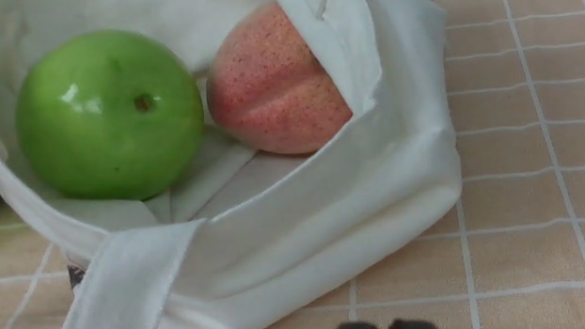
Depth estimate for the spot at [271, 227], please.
Somewhere near 31.1cm.
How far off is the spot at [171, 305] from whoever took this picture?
Estimated at 31.7cm.
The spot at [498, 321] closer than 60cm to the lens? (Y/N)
Y.
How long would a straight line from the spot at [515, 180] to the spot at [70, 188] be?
About 20.7cm apart.
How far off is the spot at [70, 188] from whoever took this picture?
39.0cm from the camera.
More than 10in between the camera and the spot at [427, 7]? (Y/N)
Y.
